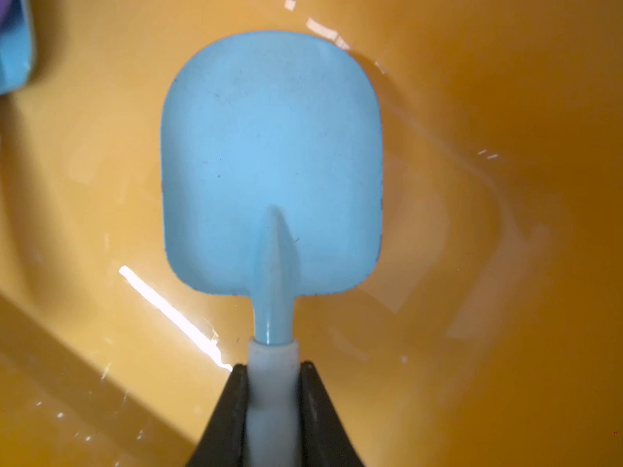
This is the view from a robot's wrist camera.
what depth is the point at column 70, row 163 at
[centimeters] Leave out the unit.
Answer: 10.1
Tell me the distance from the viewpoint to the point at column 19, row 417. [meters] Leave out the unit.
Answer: 0.099
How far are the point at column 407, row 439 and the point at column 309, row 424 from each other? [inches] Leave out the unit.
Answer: 3.2
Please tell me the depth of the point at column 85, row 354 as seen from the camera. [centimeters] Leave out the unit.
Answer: 10.8
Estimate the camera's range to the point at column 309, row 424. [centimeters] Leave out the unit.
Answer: 6.9
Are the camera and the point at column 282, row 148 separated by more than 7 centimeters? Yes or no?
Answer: yes
